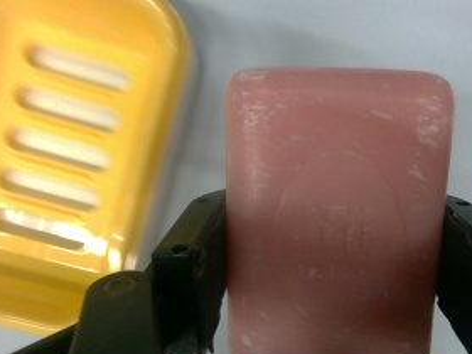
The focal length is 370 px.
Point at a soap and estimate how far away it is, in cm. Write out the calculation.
Position in the image: (339, 130)
Opposite edges: (227, 221), (440, 225)
Size in pixels = √((440 − 227)² + (225 − 221)²) = 213 px
True size ≈ 4.4 cm
Depth = focal length × true size / size in pixels = 370 × 4.4 / 213 = 7.6 cm
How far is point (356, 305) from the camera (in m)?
0.08
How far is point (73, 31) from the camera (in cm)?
14.7
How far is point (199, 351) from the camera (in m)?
0.07
